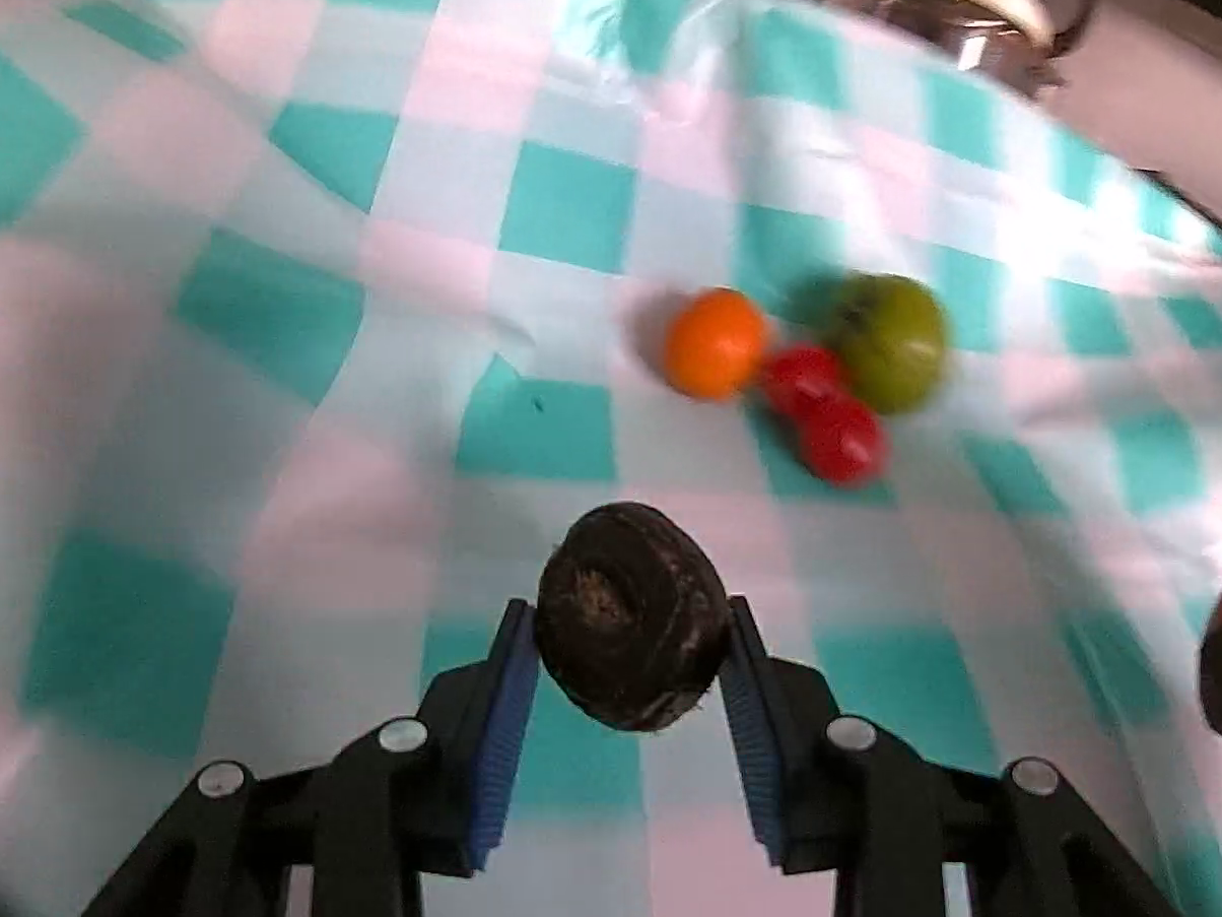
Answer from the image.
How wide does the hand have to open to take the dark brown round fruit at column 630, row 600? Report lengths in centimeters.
Maybe 4 centimeters.
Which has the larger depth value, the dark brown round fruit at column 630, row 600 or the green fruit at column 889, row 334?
The green fruit is further.
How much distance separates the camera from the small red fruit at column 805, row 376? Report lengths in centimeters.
24 centimeters from the camera.
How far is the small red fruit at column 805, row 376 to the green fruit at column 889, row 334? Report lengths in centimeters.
Around 4 centimeters, point to point.
